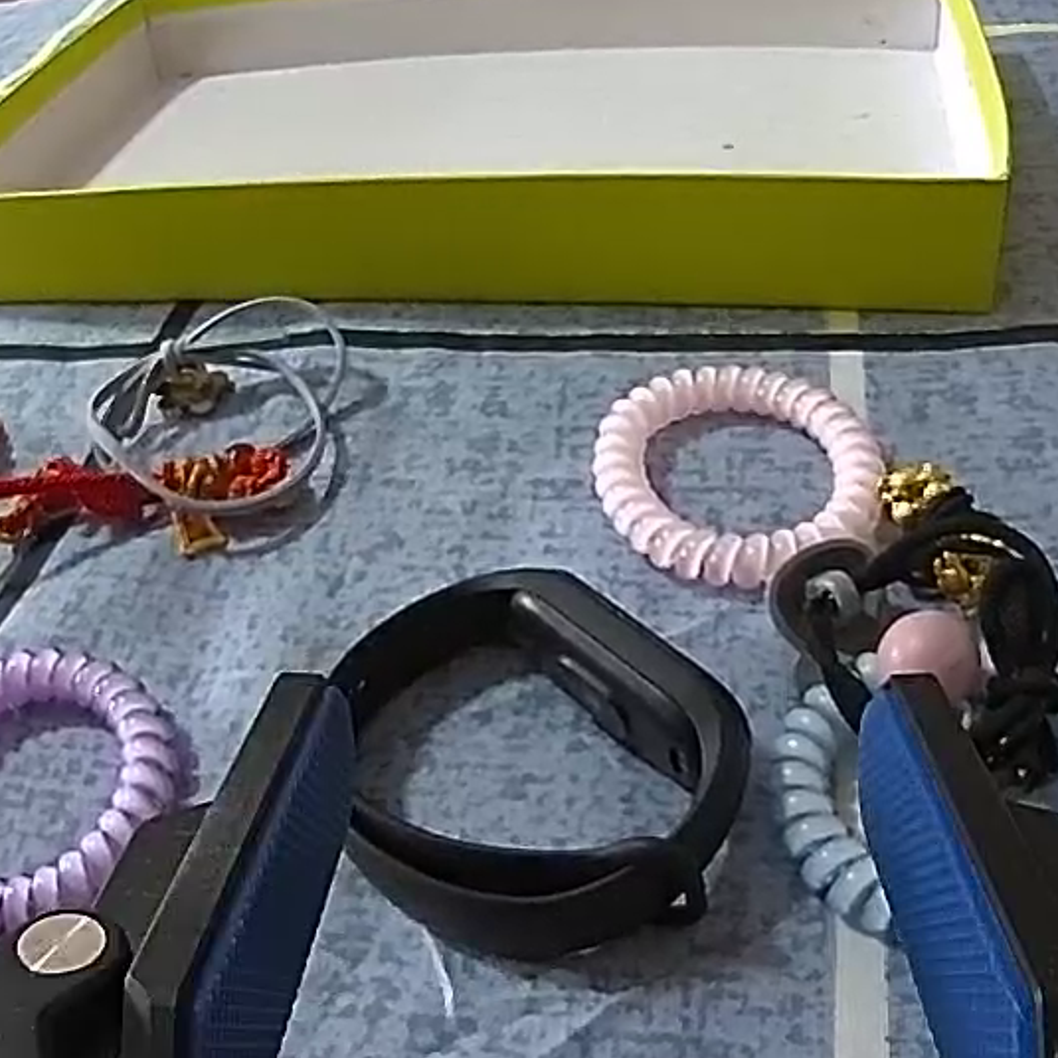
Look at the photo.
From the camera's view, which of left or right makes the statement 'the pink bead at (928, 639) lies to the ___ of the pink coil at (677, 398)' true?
Right
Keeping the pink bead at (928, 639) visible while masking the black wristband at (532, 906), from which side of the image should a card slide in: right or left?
Left
